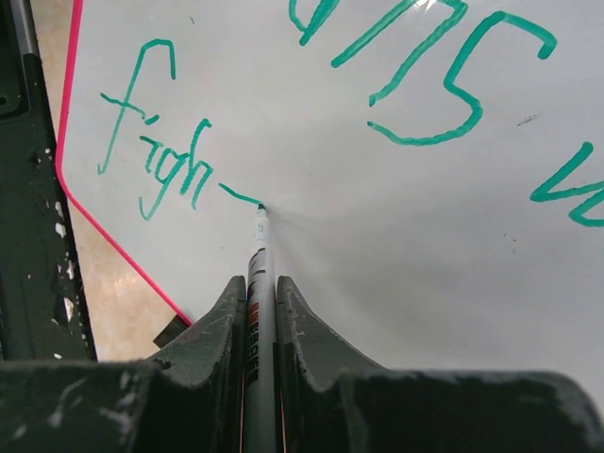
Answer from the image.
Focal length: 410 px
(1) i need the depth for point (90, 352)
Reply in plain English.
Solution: Point (90, 352) sits about 11.7 inches away.
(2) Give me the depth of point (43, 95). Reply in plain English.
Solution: The depth is 12.4 inches.
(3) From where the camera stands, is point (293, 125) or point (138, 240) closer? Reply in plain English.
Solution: Point (293, 125) is closer to the camera.
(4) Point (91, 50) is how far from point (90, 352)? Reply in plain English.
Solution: Just about 8.4 inches.
